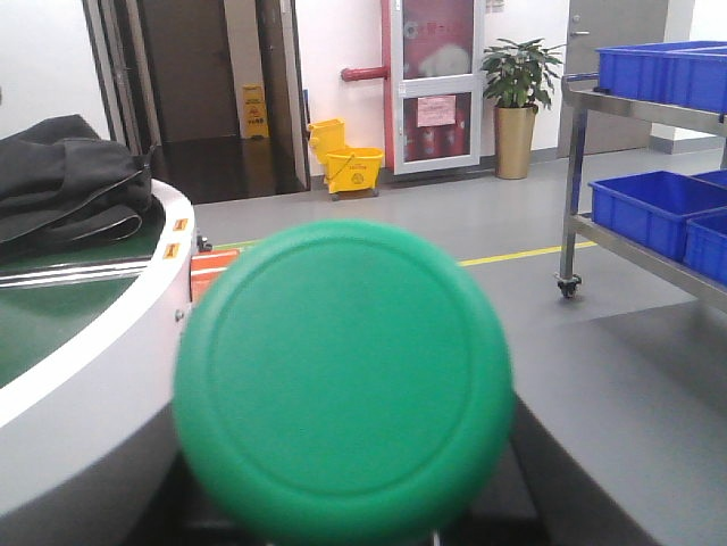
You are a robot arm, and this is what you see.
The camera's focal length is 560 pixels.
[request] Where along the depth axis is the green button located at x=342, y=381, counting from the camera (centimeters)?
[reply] Estimated at 7.0 centimeters.
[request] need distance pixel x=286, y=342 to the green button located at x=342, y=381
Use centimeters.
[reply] Roughly 0.9 centimeters in a straight line.
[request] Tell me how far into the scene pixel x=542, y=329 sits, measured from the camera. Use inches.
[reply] Somewhere near 89.1 inches.
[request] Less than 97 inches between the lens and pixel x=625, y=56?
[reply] Yes.
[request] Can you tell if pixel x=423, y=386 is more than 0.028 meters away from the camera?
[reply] Yes.
